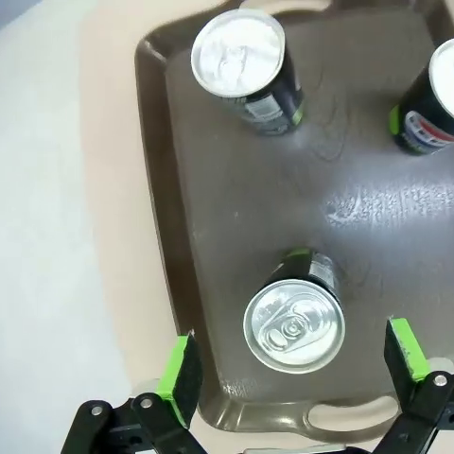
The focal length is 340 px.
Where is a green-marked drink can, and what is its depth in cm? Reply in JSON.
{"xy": [294, 325], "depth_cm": 17.0}
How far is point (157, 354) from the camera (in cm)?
32.7
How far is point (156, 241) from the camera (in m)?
0.314
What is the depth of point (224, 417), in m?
0.306
